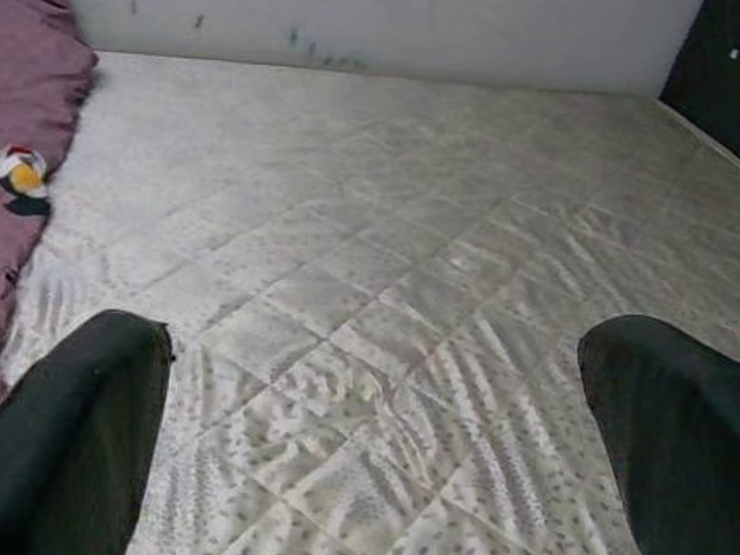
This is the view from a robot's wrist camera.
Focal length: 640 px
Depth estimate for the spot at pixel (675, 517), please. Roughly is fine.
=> I'd estimate 8 centimetres.
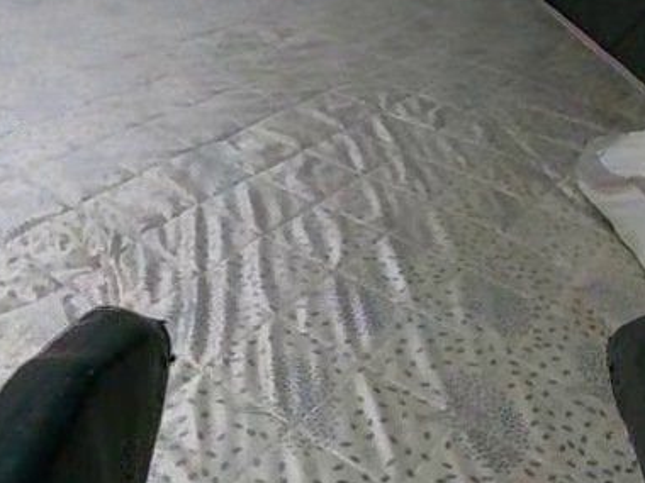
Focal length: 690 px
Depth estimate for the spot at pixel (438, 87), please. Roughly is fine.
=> I'd estimate 109 centimetres.
